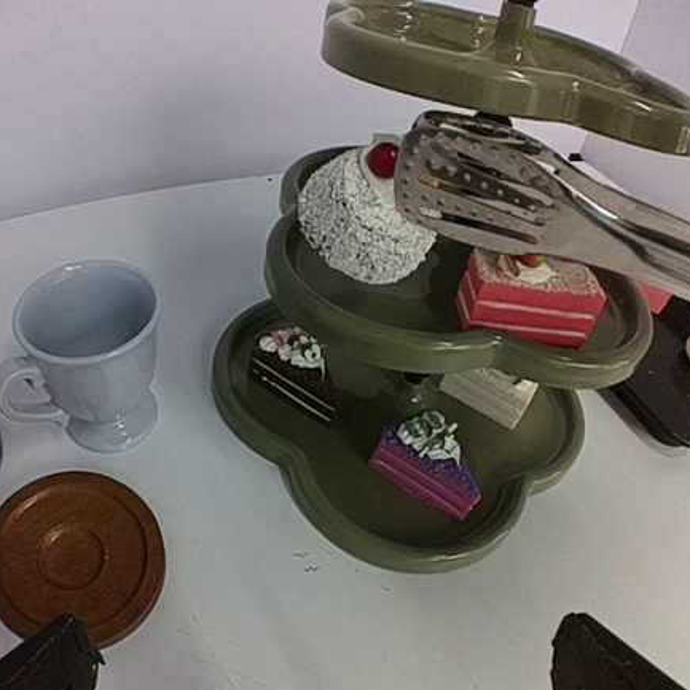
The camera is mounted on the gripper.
Would turning the camera to the left make the brown saucer at 72,545 drift toward the edge of the frame? Answer in JSON.
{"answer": "no"}
After a left-right mirror of this image, would the brown saucer at 72,545 sit in the left or right half? Answer in JSON.
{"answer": "right"}
